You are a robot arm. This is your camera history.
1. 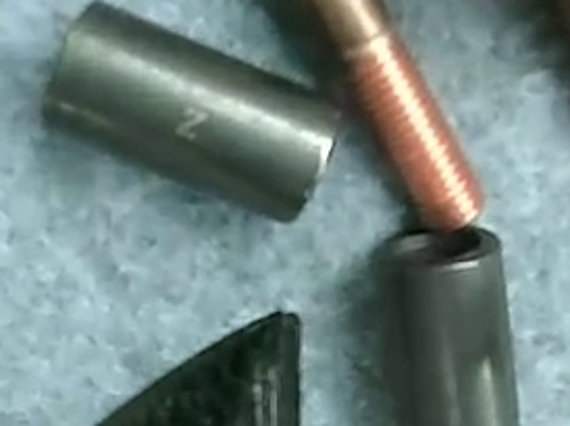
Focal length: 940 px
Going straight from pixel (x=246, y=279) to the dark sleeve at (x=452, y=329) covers 31 mm.
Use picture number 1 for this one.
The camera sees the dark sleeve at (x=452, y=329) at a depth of 121 mm.
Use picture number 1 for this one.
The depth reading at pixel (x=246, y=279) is 136 mm.
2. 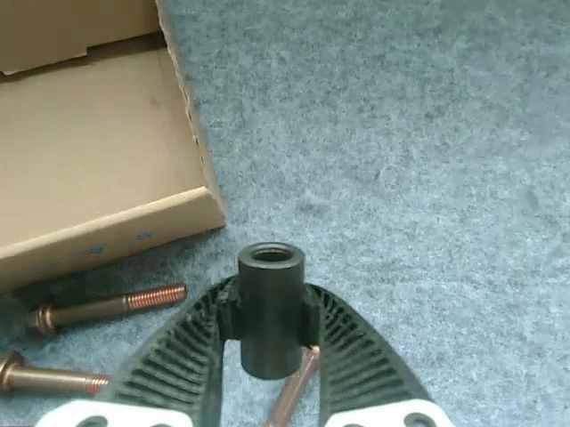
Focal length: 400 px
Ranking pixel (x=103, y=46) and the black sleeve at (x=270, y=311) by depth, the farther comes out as pixel (x=103, y=46).
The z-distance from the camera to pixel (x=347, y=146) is 237 mm.
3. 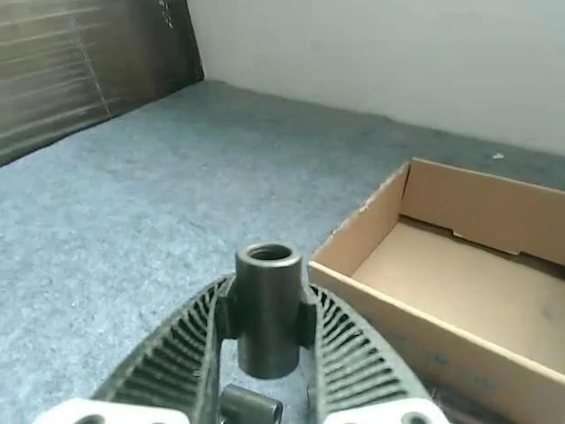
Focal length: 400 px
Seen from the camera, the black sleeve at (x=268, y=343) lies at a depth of 116 mm.
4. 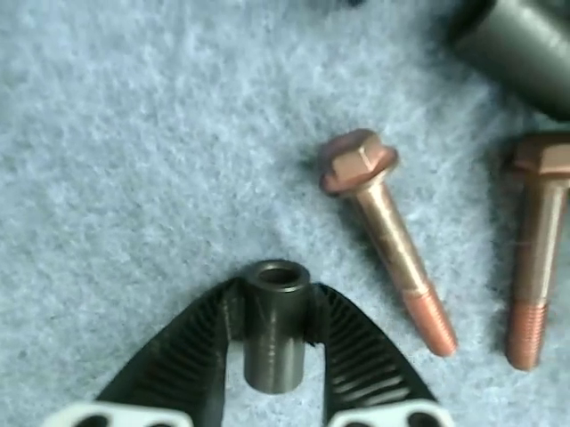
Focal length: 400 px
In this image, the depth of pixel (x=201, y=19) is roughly 93 mm.
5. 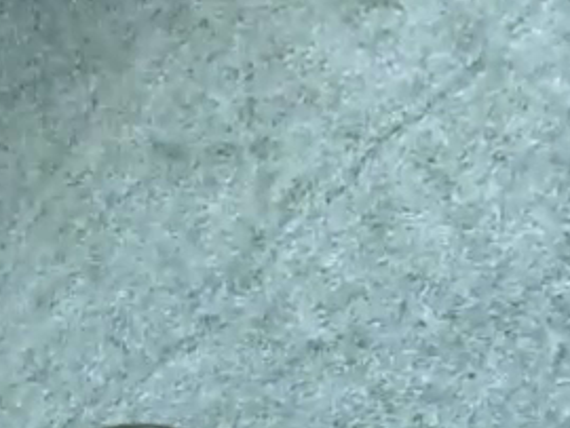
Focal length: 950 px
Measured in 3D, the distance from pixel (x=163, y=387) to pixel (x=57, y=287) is 46 mm.
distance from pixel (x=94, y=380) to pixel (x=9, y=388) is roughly 25 mm
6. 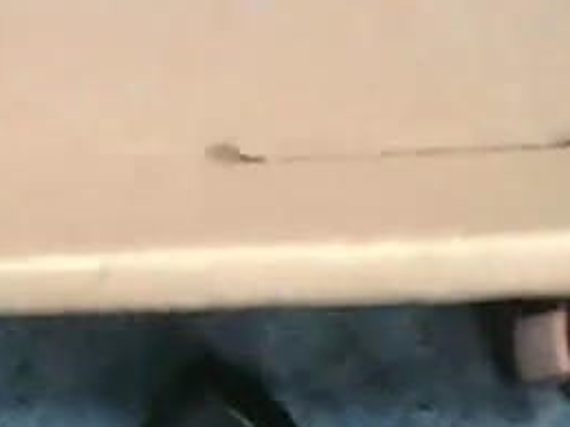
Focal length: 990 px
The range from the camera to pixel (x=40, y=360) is 134 mm.
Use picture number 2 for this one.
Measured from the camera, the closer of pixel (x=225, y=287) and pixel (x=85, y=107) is pixel (x=225, y=287).
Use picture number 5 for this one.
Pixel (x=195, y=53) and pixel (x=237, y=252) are 71 mm apart.
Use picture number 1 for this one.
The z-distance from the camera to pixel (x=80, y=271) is 135 mm.
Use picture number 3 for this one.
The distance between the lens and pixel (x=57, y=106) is 631 mm.
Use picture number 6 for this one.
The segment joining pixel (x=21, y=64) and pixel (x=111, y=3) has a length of 14 mm.
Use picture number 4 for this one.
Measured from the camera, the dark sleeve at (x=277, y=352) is 109 mm away.
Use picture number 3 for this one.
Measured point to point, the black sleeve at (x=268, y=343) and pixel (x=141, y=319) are 226 mm apart.
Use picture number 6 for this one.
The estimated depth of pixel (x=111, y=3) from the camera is 123 mm.
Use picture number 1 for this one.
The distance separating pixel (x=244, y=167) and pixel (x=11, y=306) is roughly 43 mm.
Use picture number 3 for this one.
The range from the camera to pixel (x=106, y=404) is 72 mm.
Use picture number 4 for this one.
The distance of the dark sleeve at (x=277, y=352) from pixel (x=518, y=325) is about 72 mm.
